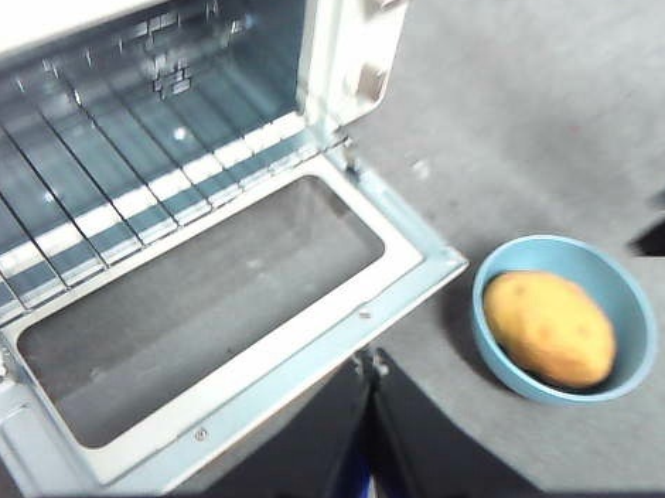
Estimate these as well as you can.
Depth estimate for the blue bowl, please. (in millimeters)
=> 465 mm.
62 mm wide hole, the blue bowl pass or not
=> No.
